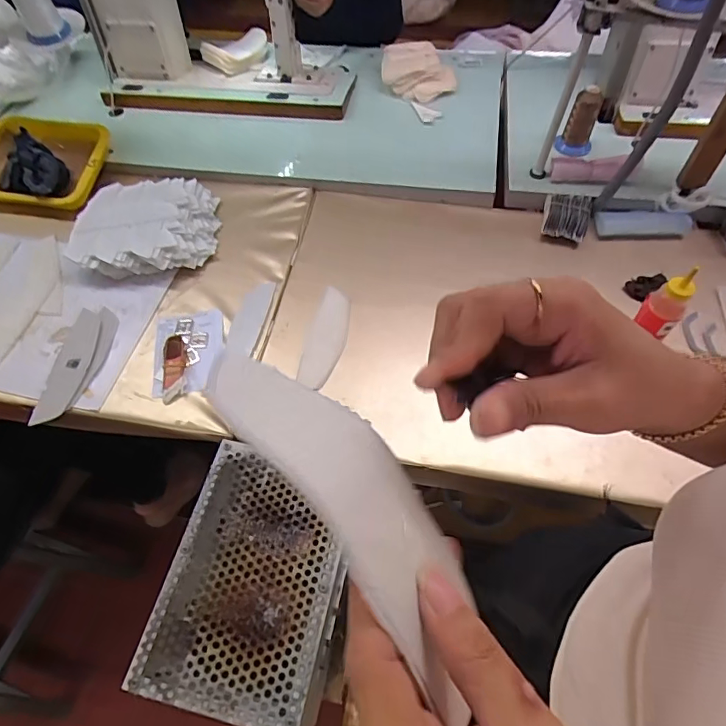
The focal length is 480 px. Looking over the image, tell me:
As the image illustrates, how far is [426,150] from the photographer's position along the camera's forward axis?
1.017 m

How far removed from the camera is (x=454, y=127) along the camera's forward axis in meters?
1.025

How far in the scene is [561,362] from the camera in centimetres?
19.9

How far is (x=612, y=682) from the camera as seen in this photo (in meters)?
0.305

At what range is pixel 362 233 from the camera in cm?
87.4

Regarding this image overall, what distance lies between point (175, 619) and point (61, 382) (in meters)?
0.384

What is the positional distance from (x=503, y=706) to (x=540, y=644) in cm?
25.4

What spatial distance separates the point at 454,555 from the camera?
0.671ft

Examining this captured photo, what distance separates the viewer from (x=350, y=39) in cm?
114.8

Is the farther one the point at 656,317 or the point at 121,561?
the point at 121,561

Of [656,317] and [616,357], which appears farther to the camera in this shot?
[656,317]

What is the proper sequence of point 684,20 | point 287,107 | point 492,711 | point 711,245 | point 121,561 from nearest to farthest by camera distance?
point 492,711 → point 684,20 → point 711,245 → point 287,107 → point 121,561

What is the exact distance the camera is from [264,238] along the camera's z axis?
0.855 meters

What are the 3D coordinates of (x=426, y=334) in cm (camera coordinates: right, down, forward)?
(9.9, -4.4, 74.7)

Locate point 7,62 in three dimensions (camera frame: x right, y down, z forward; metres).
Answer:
(-0.761, -0.643, 1.032)

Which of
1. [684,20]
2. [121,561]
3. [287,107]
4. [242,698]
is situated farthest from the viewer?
[121,561]

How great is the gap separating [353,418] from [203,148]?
1.123 metres

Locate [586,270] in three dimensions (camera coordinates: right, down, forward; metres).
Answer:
(0.383, -0.159, 0.827)

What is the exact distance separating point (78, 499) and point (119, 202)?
85.5cm

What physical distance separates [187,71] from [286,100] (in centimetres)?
27.2

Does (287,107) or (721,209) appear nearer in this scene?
(721,209)

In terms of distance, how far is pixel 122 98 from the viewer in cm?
105.9

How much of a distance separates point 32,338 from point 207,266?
0.962 feet
